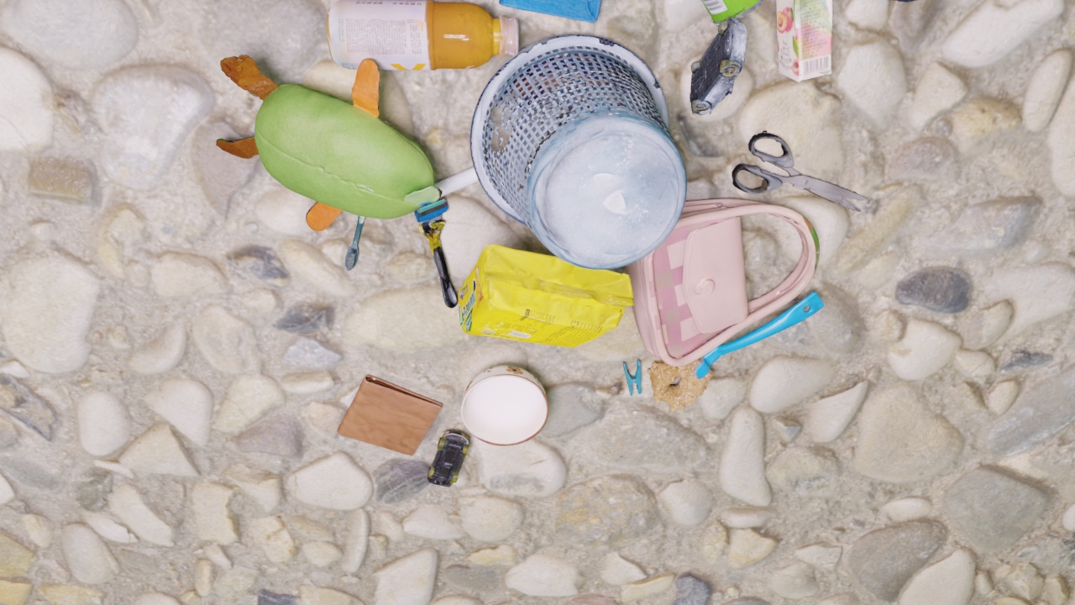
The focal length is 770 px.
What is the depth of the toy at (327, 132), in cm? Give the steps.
Edges: (218, 145), (420, 146)
Actual span: about 21.4 cm
Span in pixels = sqrt((420 - 218)^2 + (146 - 145)^2) = 202 px
Depth = focal length * actual span / span in pixels = 770 * 21.4 / 202 = 81.6 cm
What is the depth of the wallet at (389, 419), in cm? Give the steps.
Edges: (351, 403), (427, 433)
Actual span: about 11.1 cm
Span in pixels = sqrt((427 - 351)^2 + (433 - 403)^2) = 82 px
Depth = focal length * actual span / span in pixels = 770 * 11.1 / 82 = 104.2 cm
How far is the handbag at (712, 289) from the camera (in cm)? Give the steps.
Edges: (637, 327), (809, 222)
Actual span: about 24.4 cm
Span in pixels = sqrt((809 - 637)^2 + (327 - 222)^2) = 202 px
Depth = focal length * actual span / span in pixels = 770 * 24.4 / 202 = 93.0 cm
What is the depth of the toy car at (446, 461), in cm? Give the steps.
Edges: (458, 431), (440, 485)
Actual span: about 8.0 cm
Span in pixels = sqrt((458 - 440)^2 + (485 - 431)^2) = 57 px
Depth = focal length * actual span / span in pixels = 770 * 8.0 / 57 = 108.1 cm
